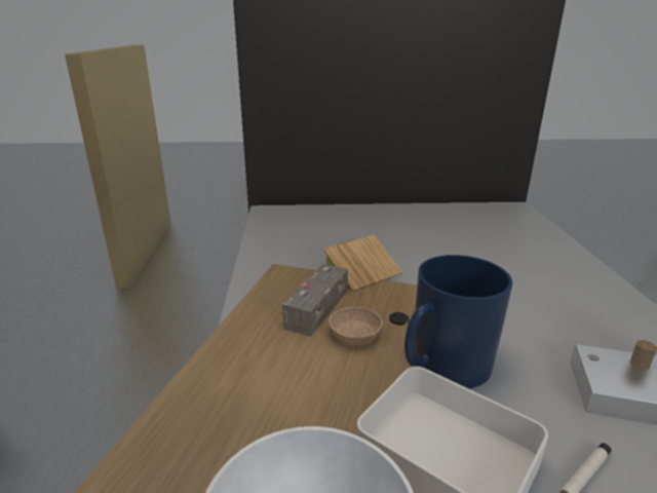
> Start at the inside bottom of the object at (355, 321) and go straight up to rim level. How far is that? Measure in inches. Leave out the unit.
0.6
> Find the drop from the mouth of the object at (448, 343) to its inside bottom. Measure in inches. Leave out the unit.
4.5
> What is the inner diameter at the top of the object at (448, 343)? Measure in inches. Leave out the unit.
3.6
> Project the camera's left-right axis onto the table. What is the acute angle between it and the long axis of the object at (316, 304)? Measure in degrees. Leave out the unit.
66
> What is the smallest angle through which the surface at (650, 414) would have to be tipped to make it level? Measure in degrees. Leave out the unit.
90
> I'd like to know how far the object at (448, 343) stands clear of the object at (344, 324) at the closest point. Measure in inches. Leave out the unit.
1.7
